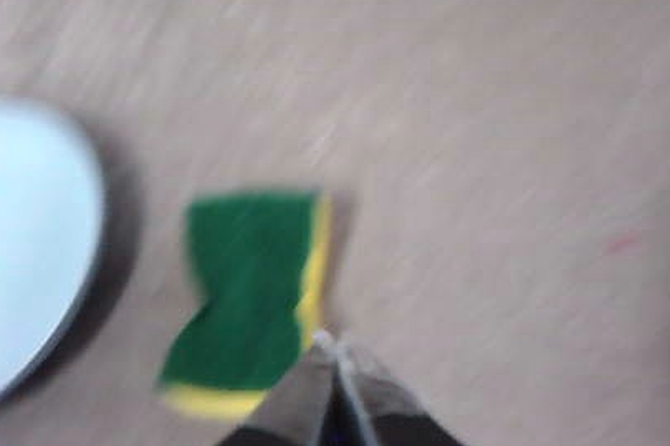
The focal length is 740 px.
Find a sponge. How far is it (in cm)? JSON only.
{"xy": [255, 241], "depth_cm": 34.0}
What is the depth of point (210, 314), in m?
0.34
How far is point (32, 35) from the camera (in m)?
0.50
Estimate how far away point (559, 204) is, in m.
0.34
